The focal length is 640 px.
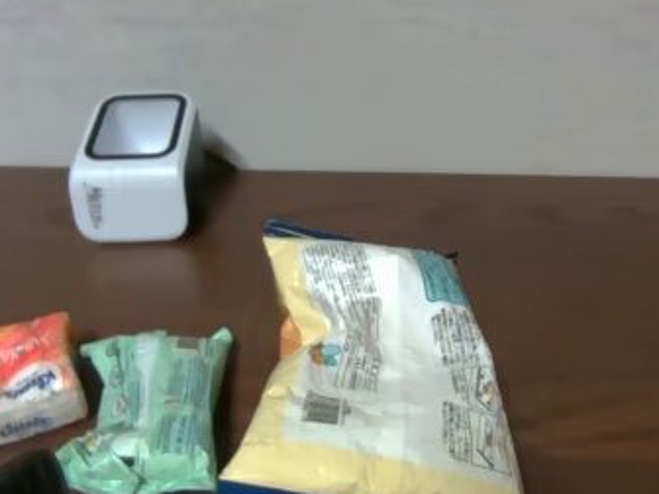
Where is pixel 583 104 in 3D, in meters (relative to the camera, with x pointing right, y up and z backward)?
(0.227, 0.127, -0.555)

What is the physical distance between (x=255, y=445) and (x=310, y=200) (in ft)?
1.12

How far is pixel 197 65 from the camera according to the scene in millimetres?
597

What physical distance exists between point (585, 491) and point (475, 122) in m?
0.38

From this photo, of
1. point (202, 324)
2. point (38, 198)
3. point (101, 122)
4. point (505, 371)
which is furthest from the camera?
point (38, 198)

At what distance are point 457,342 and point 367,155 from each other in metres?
0.33

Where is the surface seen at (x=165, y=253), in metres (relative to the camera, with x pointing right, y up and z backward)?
(-0.124, -0.006, -0.499)

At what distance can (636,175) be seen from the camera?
577 millimetres

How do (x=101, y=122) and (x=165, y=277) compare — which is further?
(x=101, y=122)

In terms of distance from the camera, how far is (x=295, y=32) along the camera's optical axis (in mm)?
567

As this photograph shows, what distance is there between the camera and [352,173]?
614mm

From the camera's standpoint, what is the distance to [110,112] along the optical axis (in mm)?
542

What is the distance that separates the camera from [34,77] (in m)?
0.63

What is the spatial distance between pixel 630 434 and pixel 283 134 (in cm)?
41.8

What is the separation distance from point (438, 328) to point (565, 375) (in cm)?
8.8

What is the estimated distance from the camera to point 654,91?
1.766ft

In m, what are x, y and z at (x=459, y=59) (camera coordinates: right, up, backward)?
(0.115, 0.164, -0.554)

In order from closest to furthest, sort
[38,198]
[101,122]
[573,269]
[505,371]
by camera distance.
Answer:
[505,371], [573,269], [101,122], [38,198]

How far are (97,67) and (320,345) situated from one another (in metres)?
0.43

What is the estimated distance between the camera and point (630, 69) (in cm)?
53.4

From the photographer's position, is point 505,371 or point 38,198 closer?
point 505,371

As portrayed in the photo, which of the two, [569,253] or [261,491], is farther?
[569,253]

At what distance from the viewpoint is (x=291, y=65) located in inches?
22.91
